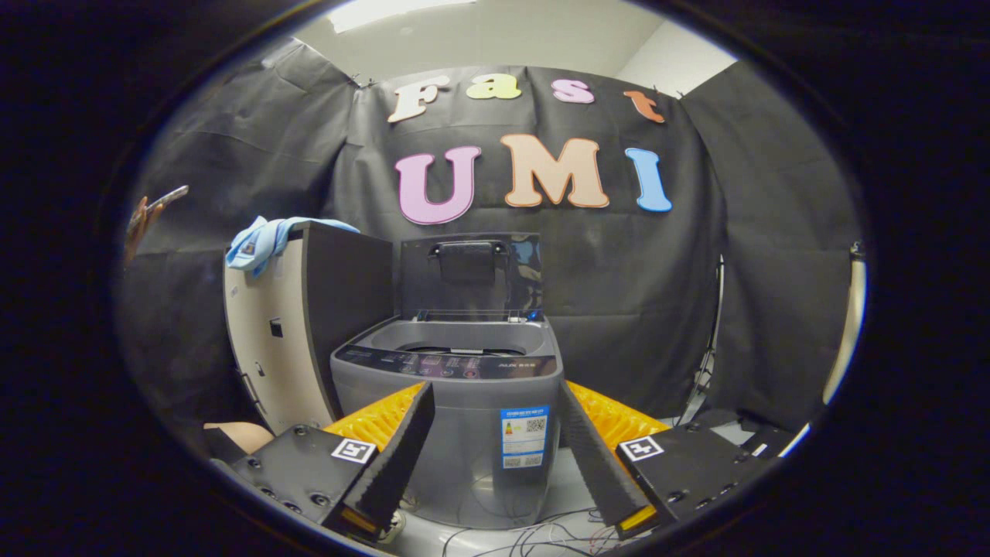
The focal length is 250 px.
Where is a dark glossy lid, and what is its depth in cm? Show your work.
Position in the image: (469, 279)
Endpoints: (401, 276), (541, 276)
Size in the image = 541 − 401 = 140 px
Physical size ≈ 34.1 cm
Distance = focal length × physical size / size in the image = 250 × 34.1 / 140 = 60.9 cm
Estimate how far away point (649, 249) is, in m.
0.71
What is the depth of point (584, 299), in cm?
72.7
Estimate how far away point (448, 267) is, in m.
0.58
